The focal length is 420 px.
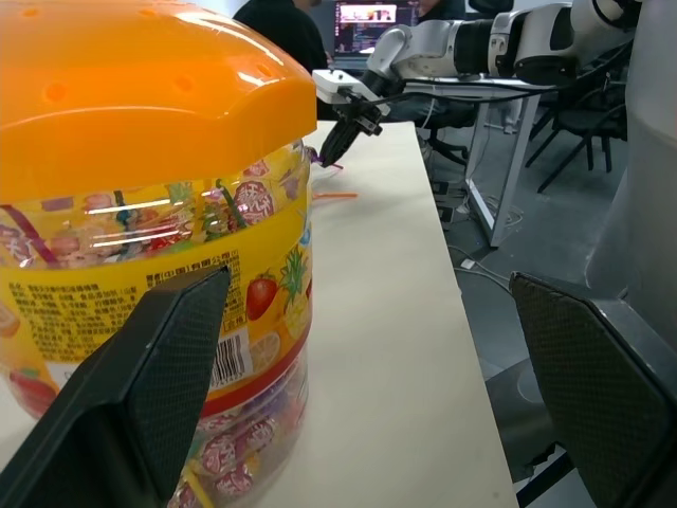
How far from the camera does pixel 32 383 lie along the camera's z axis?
12.6cm

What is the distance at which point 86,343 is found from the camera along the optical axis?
115 mm

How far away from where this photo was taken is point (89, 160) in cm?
9.1

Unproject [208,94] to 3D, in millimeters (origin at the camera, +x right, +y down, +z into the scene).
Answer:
(-31, -39, 102)

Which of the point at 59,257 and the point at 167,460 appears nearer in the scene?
the point at 167,460

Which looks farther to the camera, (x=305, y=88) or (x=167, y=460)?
(x=305, y=88)

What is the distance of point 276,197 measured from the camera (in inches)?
5.14

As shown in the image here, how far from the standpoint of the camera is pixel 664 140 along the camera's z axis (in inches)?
9.60

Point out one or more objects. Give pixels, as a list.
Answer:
- lit screen (364, 16)
- desk (498, 90)

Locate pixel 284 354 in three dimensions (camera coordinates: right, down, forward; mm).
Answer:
(-19, 37, 158)

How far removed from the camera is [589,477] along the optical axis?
0.234 ft

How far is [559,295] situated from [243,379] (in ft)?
0.342

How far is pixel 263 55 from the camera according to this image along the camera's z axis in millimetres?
123

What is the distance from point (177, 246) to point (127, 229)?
13 millimetres

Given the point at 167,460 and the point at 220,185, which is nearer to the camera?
the point at 167,460

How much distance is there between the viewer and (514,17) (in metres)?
0.410

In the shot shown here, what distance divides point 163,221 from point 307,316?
0.080 m
